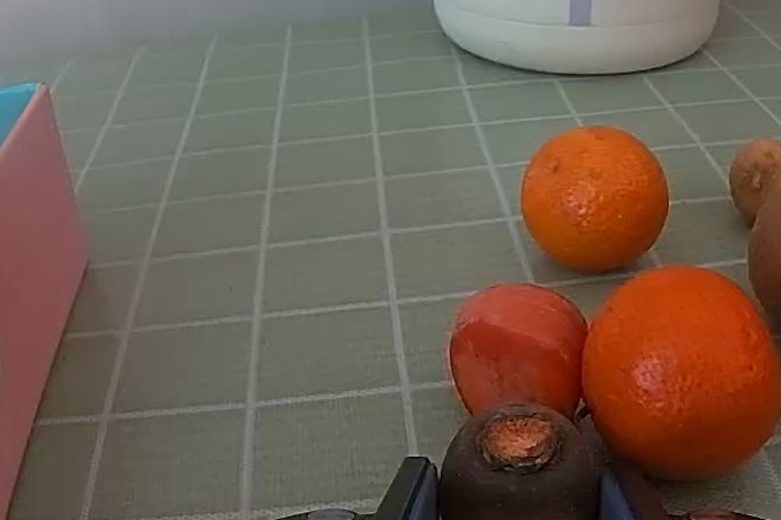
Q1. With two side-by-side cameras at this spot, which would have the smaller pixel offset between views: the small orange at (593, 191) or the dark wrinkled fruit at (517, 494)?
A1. the small orange

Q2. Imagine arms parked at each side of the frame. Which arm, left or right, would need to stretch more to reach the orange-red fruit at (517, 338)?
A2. left

